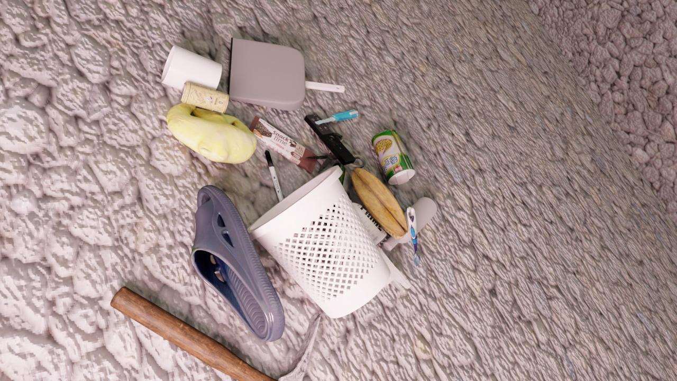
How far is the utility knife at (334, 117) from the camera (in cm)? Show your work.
Opposite edges: (314, 122), (358, 112)
Actual size across the view ≈ 10.5 cm
Size in the image = √((358 - 314)² + (122 - 112)²) = 45 px
Focal length ≈ 490 px
Depth = focal length × actual size / size in the image = 490 × 10.5 / 45 = 114.3 cm
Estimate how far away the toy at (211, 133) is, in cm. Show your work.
Opposite edges: (166, 121), (256, 145)
Actual size across the view ≈ 16.8 cm
Size in the image = √((256 - 166)² + (145 - 121)²) = 93 px
Depth = focal length × actual size / size in the image = 490 × 16.8 / 93 = 88.5 cm
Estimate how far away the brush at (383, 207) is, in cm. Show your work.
Opposite edges: (352, 170), (406, 232)
Actual size across the view ≈ 17.5 cm
Size in the image = √((406 - 352)² + (232 - 170)²) = 82 px
Depth = focal length × actual size / size in the image = 490 × 17.5 / 82 = 104.6 cm
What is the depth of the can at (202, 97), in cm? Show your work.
Opposite edges: (183, 91), (228, 104)
Actual size across the view ≈ 8.6 cm
Size in the image = √((228 - 183)² + (104 - 91)²) = 47 px
Depth = focal length × actual size / size in the image = 490 × 8.6 / 47 = 89.7 cm
